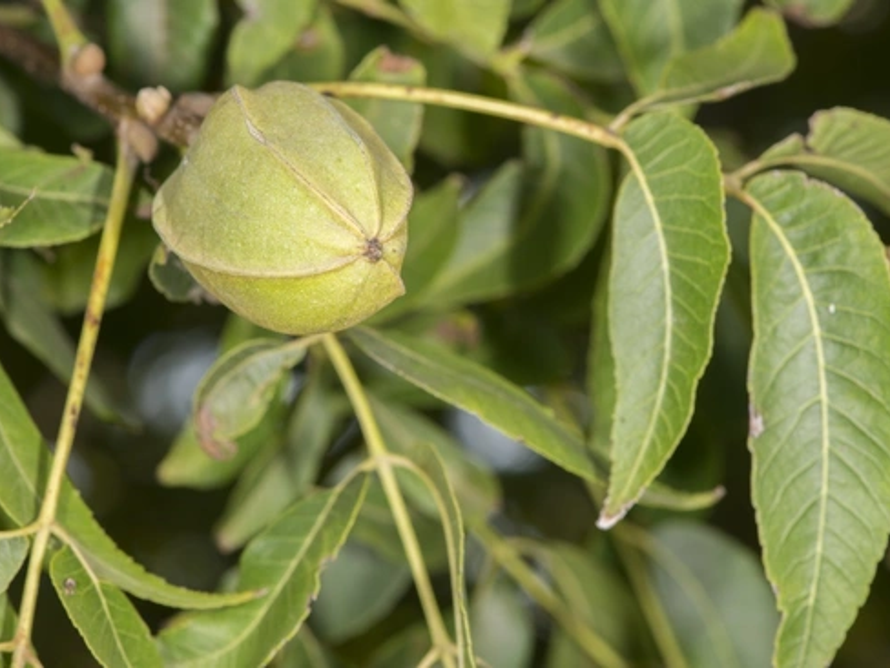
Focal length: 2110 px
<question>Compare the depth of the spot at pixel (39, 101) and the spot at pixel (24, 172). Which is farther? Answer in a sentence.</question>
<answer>That would be the spot at pixel (39, 101).</answer>
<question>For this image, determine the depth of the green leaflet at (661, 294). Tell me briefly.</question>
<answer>About 30.7 centimetres from the camera.</answer>
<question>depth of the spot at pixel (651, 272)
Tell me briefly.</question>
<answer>Roughly 30.9 centimetres from the viewpoint.</answer>
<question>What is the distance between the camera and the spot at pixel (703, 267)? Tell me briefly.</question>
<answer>Maybe 30.5 centimetres.</answer>
